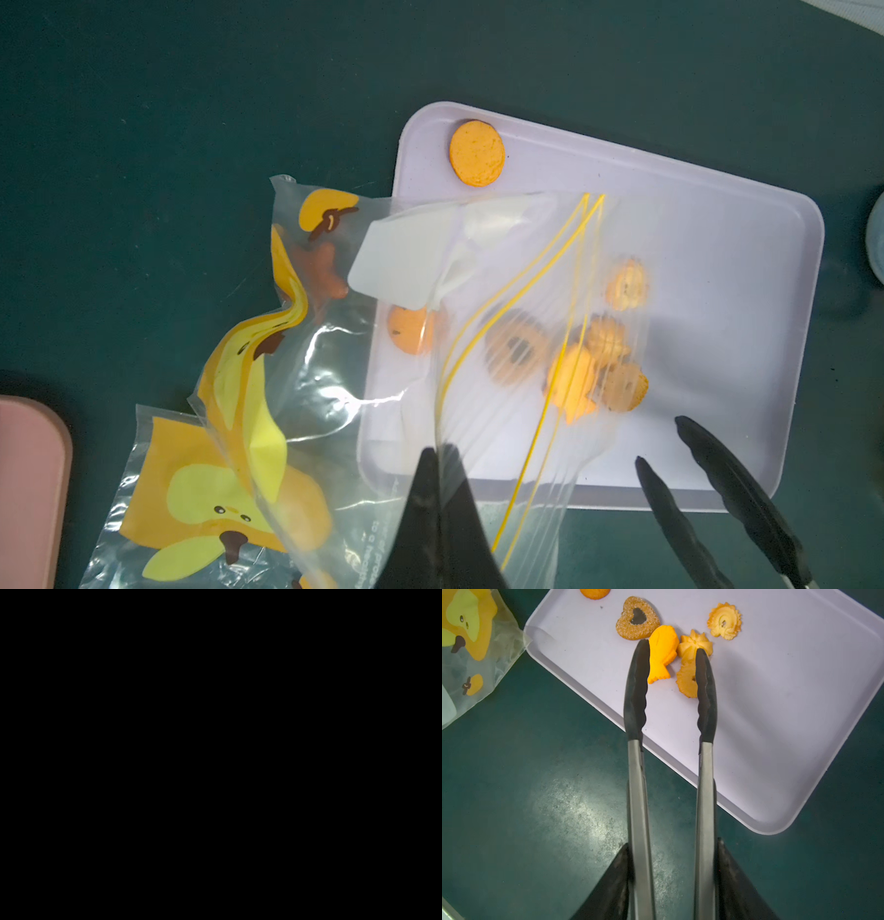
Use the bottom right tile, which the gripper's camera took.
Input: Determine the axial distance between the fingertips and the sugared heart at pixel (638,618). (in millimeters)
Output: 212 mm
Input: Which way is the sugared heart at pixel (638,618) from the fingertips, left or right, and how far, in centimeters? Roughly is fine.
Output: Left 4 cm
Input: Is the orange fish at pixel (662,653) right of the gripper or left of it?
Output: Left
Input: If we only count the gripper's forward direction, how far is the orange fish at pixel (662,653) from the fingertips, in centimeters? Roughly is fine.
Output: 18 cm
